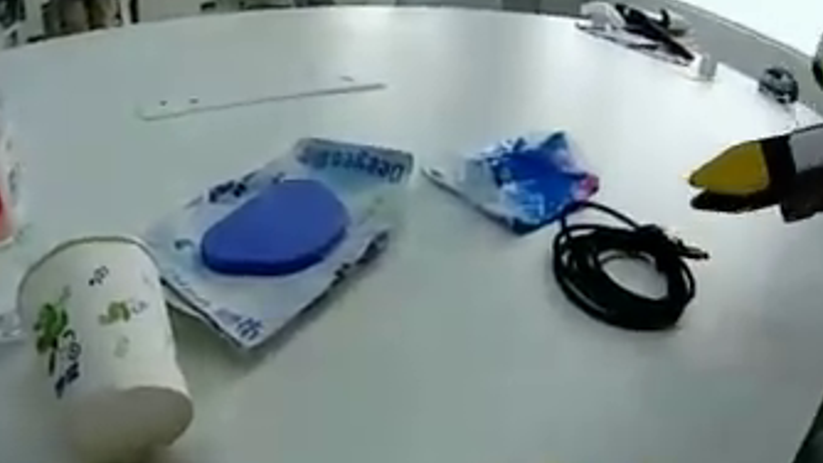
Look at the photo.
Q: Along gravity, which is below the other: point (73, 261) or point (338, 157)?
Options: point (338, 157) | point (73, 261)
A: point (338, 157)
